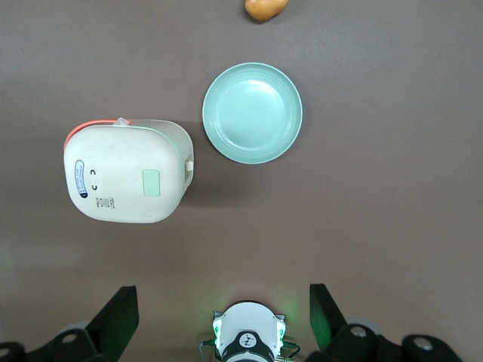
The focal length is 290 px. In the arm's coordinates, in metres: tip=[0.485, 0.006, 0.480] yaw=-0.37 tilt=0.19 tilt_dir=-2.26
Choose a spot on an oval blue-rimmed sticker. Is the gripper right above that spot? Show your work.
Oval blue-rimmed sticker: at (79, 165)
Going straight down, the gripper lands at: (254, 136)
Offset right in the picture ≈ -0.269 m
Offset up in the picture ≈ -0.013 m
Picture right, in the arm's axes = (cos(yaw), sin(yaw)) = (cos(-0.37), sin(-0.37)) = (0.932, -0.362)
Picture up, in the arm's axes = (-sin(yaw), cos(yaw)) = (0.362, 0.932)
Move = offset right * picture right + offset up * picture up = -0.269 * (0.932, -0.362) + (-0.013) * (0.362, 0.932) = (-0.255, 0.085) m
New position = tip + move = (0.485, 0.006) + (-0.255, 0.085) = (0.230, 0.091) m
Distance to move = sqrt((-0.255)^2 + 0.085^2) = 0.269 m
Lined up (within 0.02 m)? 0.269 >= 0.02, so no
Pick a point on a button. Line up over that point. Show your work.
Button: at (149, 175)
Going straight down, the gripper lands at: (254, 136)
Offset right in the picture ≈ -0.159 m
Offset up in the picture ≈ -0.030 m
Picture right, in the arm's axes = (cos(yaw), sin(yaw)) = (cos(-0.37), sin(-0.37)) = (0.932, -0.362)
Picture up, in the arm's axes = (-sin(yaw), cos(yaw)) = (0.362, 0.932)
Move = offset right * picture right + offset up * picture up = -0.159 * (0.932, -0.362) + (-0.030) * (0.362, 0.932) = (-0.159, 0.030) m
New position = tip + move = (0.485, 0.006) + (-0.159, 0.030) = (0.326, 0.036) m
Distance to move = sqrt((-0.159)^2 + 0.030^2) = 0.162 m
Lined up before the move (within 0.02 m)? 0.162 >= 0.02, so no
